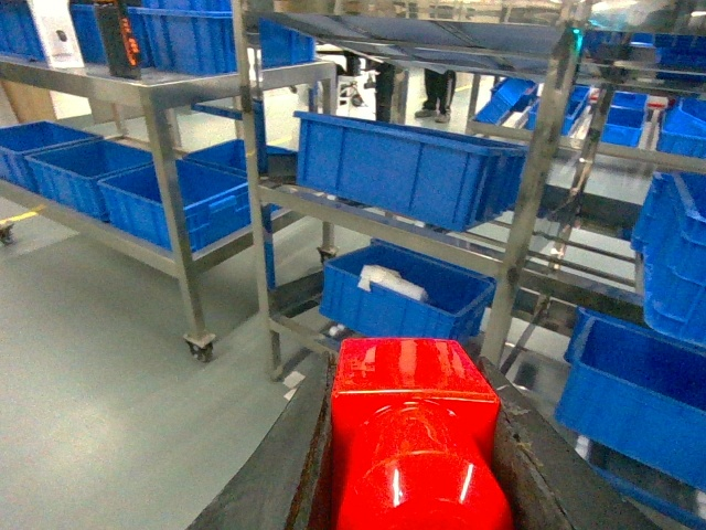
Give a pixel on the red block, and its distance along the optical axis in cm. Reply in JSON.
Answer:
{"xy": [414, 443], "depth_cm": 6.9}

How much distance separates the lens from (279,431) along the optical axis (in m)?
0.075

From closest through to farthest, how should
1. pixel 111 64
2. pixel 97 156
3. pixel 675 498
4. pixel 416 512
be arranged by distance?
1. pixel 416 512
2. pixel 675 498
3. pixel 111 64
4. pixel 97 156

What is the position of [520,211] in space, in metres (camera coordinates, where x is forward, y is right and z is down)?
(0.762, 0.277, -0.111)

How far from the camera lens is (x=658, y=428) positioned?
90.9cm

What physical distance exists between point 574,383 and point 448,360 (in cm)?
102.3

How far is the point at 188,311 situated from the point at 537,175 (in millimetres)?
1125

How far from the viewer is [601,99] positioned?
1.231 metres

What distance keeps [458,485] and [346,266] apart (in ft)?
4.361

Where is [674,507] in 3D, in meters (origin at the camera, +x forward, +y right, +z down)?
(0.864, 0.616, 0.453)

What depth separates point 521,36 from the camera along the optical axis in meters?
0.751

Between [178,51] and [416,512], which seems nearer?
[416,512]

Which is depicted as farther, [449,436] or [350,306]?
[350,306]

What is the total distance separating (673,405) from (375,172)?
76.8 centimetres

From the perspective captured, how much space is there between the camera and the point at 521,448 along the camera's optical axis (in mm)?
71

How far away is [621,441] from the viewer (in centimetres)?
96.2

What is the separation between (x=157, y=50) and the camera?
4.592 feet

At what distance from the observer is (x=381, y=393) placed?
80 mm

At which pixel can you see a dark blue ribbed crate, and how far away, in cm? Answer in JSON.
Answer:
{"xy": [403, 166], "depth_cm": 93.1}

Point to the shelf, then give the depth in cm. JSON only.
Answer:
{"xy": [530, 188], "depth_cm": 73.9}
